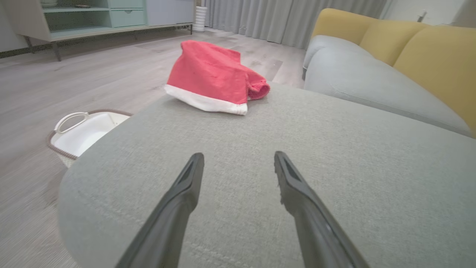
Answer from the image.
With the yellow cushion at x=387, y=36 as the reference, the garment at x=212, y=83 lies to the left in the picture.
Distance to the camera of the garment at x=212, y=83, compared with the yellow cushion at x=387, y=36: closer.
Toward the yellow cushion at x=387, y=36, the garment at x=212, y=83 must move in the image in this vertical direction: up.
